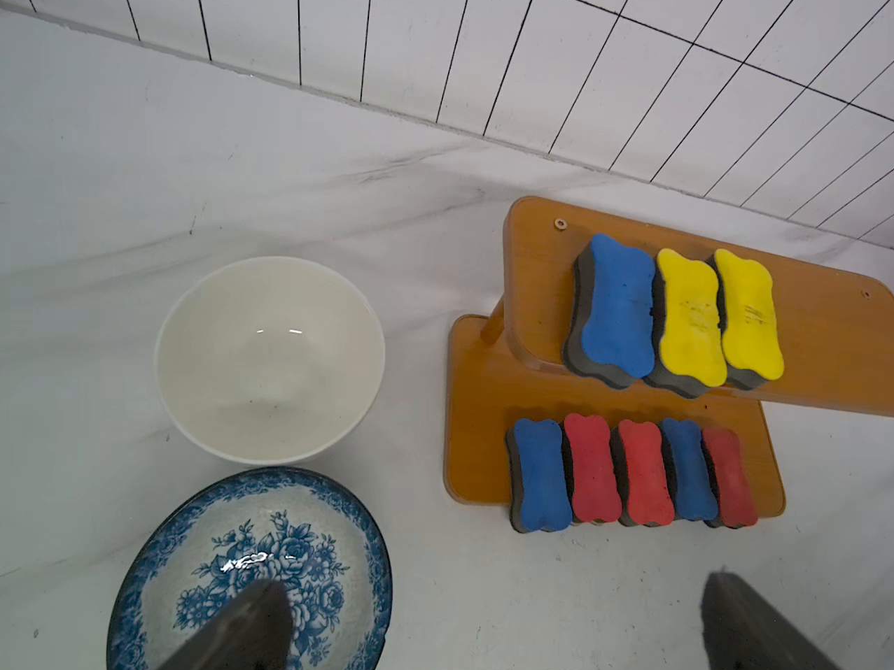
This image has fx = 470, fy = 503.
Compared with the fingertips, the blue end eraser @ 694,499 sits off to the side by 15.3 cm to the right.
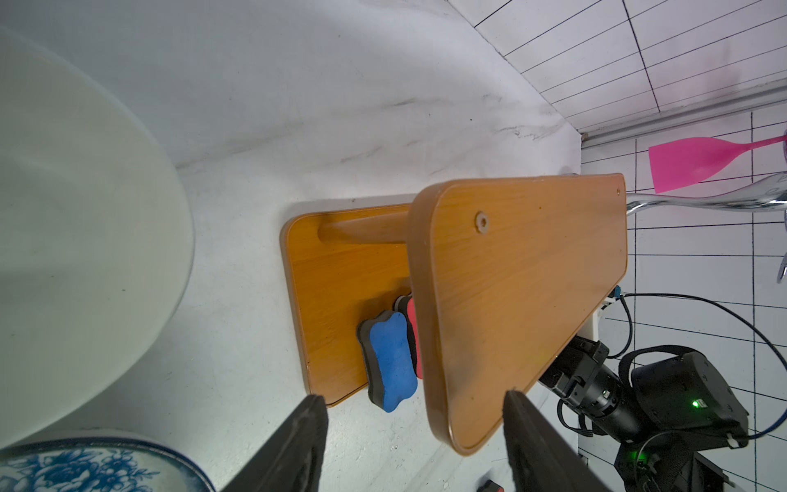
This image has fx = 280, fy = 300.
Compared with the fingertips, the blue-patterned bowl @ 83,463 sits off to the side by 14.3 cm to the left.
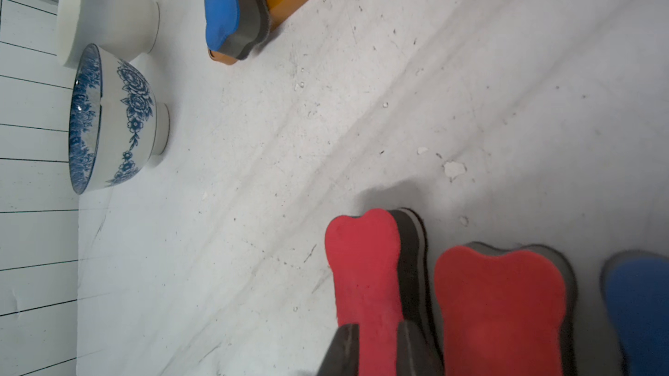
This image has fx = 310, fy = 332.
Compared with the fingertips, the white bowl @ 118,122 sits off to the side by 20.1 cm to the left.
